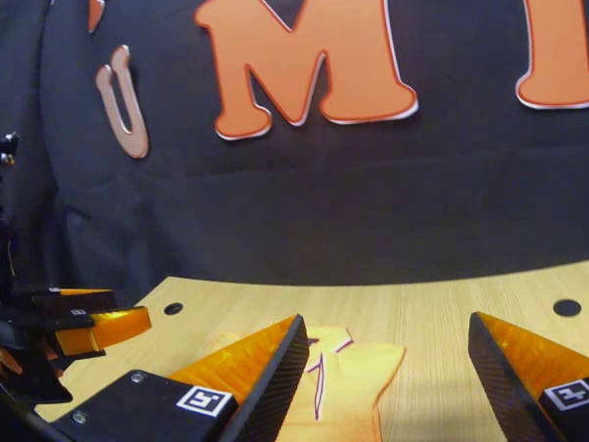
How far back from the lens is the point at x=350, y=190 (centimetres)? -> about 54.2 cm
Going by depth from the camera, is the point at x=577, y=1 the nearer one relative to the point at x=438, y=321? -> yes
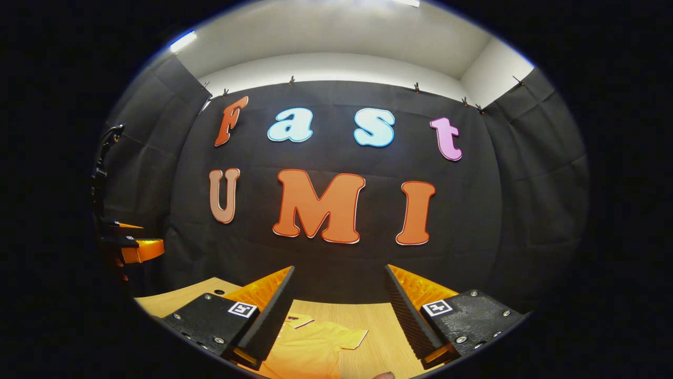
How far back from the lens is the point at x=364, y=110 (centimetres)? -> about 71.7 cm
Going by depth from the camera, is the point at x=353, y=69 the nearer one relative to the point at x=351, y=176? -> no
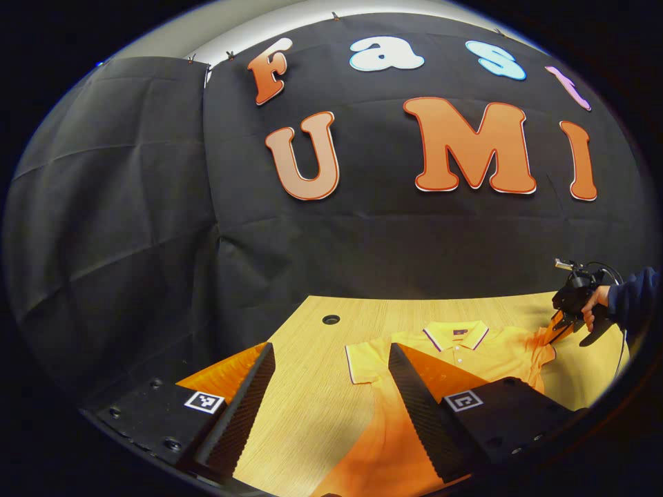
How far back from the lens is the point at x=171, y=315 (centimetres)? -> about 56.6 cm
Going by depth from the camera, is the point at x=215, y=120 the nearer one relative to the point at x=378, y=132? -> no
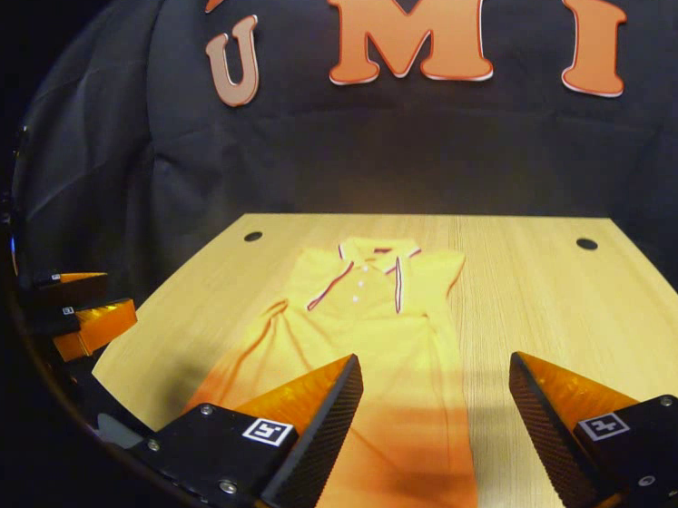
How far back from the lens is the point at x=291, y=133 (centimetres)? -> about 68.2 cm
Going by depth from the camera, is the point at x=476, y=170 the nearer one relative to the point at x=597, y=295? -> no
